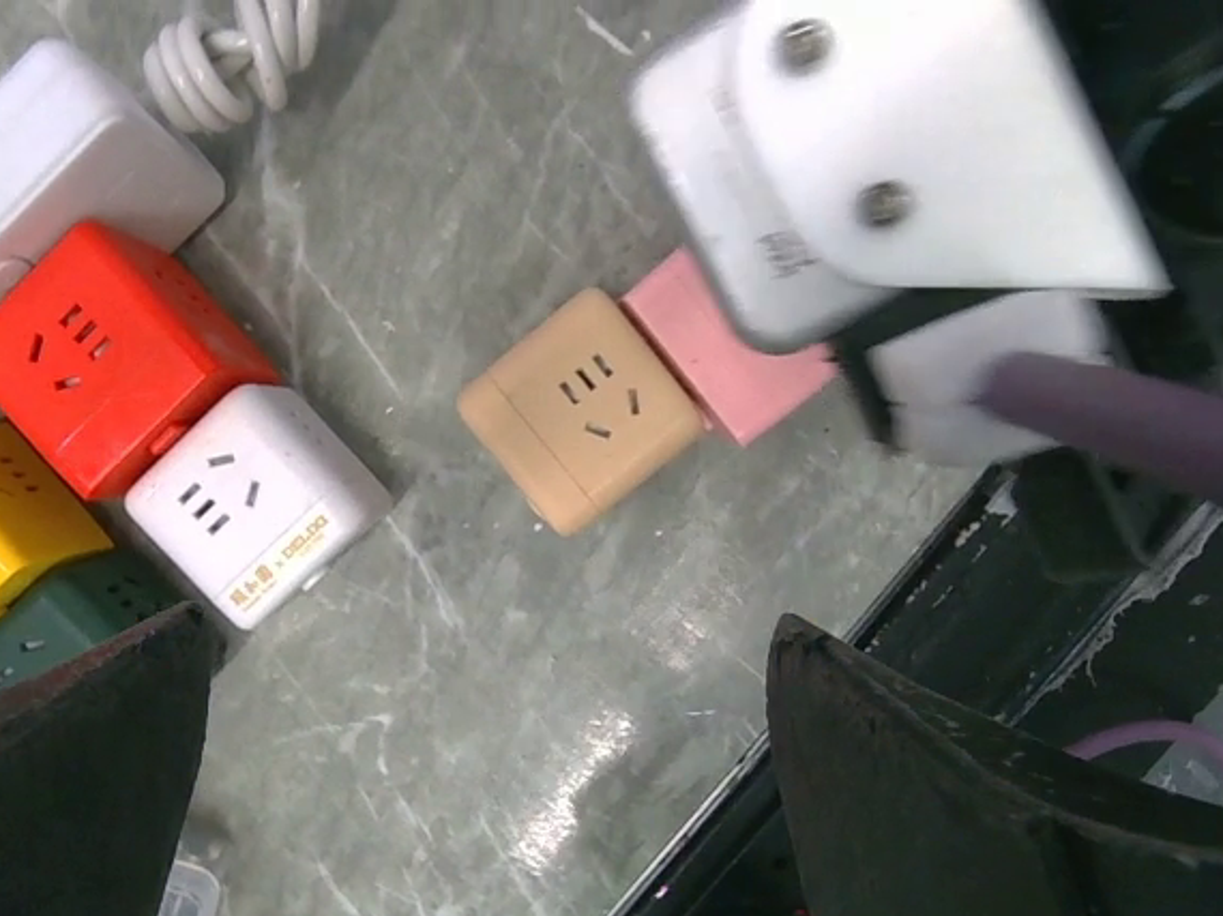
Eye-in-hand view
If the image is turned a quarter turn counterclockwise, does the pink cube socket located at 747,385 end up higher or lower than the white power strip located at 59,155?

higher

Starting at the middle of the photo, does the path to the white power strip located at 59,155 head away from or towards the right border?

away from

